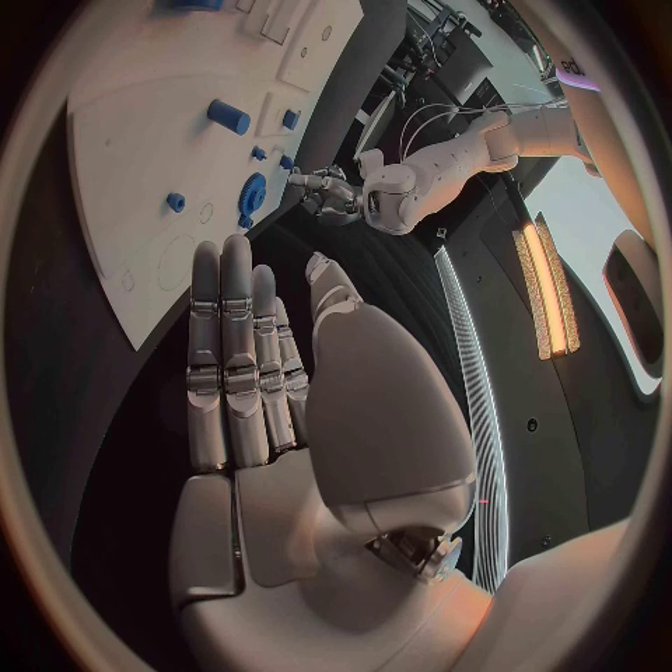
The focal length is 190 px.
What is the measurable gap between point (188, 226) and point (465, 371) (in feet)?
5.901

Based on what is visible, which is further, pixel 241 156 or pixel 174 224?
pixel 241 156

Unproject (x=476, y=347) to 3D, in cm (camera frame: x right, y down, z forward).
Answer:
(126.0, 8.3, 133.8)

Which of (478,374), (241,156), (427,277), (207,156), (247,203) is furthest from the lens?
(427,277)

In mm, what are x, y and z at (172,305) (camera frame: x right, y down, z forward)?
(-225, -34, 210)

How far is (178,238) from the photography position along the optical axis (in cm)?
16.2

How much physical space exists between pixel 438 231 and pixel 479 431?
230.2 cm

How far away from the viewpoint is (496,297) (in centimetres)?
131.9

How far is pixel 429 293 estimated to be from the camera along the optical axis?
67.69 inches

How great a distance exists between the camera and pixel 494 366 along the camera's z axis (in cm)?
111.3

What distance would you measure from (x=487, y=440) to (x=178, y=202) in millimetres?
1581

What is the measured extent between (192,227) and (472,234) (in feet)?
9.465

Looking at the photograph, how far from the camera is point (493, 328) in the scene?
1.245 metres

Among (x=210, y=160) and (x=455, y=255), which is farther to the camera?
(x=455, y=255)

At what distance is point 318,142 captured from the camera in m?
0.390

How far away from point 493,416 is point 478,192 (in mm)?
2627

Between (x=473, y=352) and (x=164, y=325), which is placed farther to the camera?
(x=473, y=352)

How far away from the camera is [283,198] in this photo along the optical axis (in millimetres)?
424

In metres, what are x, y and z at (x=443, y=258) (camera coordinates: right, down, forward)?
(1.618, -0.900, 2.348)

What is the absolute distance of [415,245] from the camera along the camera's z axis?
2.188m

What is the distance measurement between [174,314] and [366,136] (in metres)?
1.680

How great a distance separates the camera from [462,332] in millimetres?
1558

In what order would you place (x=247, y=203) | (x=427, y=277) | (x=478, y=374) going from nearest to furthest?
(x=247, y=203) < (x=478, y=374) < (x=427, y=277)
